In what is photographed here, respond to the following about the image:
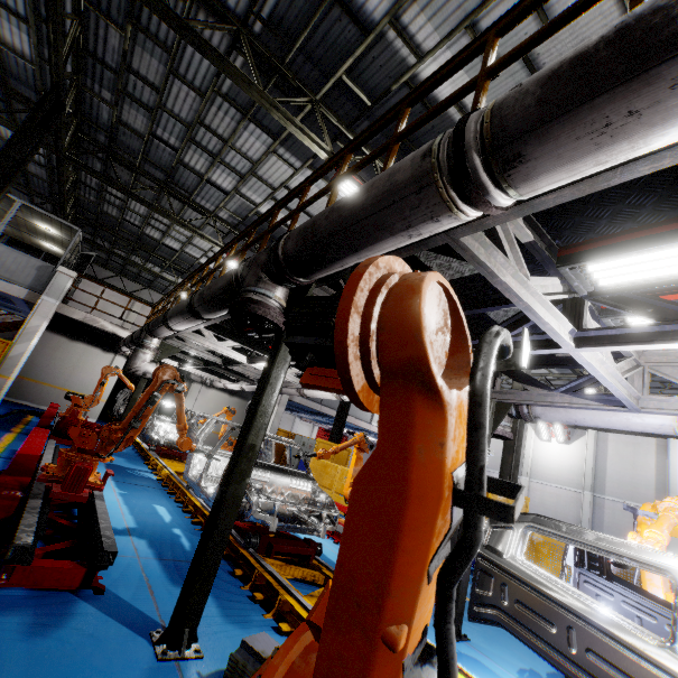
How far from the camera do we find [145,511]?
6.31m

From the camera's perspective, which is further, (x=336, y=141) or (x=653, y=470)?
(x=653, y=470)

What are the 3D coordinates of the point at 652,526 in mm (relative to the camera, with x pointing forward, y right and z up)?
(3767, 3310, -1971)

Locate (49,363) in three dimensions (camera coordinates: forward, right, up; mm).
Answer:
(16445, -13120, -1108)

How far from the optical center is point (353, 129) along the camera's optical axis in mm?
8711

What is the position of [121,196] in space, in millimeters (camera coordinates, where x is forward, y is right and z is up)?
(15177, -9173, 6018)

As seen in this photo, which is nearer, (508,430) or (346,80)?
(508,430)

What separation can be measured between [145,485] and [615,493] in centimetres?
2540

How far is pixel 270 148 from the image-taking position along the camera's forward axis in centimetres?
1001

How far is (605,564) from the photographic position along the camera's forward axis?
3252 mm

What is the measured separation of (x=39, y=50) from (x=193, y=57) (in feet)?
15.3

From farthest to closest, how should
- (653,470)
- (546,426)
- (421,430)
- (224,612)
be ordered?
(546,426), (653,470), (224,612), (421,430)

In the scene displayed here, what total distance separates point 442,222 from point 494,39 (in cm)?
212

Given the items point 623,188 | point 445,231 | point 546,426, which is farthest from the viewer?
point 546,426

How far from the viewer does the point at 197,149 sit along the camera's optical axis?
11.0 meters

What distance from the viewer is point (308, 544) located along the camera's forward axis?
5715mm

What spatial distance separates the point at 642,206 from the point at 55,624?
558cm

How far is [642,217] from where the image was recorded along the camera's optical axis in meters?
2.78

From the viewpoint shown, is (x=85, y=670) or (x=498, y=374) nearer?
(x=85, y=670)

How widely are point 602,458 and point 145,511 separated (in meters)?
26.1

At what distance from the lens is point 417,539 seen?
2.57ft

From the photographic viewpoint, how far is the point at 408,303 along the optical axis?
744 millimetres

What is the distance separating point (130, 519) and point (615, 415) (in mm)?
7260
